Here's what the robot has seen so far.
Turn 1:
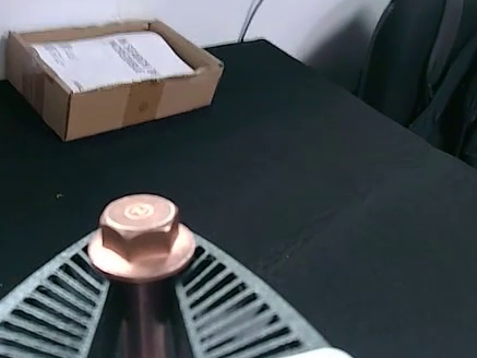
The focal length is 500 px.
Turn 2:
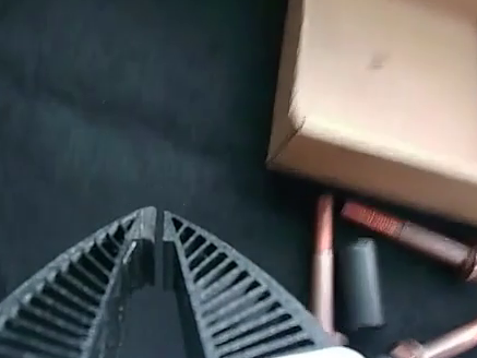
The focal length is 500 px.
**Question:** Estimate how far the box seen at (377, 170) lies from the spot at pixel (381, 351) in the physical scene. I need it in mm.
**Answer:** 76 mm

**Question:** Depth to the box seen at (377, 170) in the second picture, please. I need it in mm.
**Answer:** 211 mm

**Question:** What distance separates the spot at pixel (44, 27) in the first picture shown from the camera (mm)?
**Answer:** 494 mm

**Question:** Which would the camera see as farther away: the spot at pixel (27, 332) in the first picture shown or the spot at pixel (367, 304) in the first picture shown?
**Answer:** the spot at pixel (367, 304) in the first picture shown

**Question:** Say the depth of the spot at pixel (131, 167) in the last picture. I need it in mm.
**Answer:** 201 mm

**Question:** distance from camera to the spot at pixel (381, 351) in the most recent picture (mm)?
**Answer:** 220 mm

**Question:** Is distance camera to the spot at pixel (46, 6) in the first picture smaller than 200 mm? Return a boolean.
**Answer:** false

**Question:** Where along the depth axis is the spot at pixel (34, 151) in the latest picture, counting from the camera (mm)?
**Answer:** 188 mm

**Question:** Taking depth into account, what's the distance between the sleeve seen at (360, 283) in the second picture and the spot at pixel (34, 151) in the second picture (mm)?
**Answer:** 138 mm

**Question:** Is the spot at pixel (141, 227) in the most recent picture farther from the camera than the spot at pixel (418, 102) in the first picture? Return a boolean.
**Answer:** false

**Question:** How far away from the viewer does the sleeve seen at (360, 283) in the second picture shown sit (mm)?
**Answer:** 205 mm

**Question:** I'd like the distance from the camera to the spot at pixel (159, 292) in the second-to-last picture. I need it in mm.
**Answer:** 107 mm

